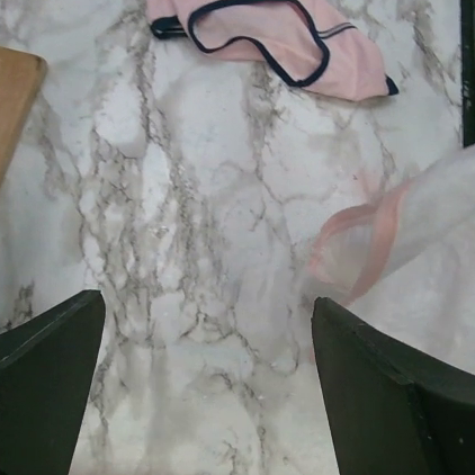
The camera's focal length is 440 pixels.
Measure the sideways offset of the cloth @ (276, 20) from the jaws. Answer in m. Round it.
0.06m right.
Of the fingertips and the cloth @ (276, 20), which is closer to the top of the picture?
The cloth @ (276, 20).
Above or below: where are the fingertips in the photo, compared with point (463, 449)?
Above.
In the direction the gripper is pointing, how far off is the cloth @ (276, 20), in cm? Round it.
About 37cm.
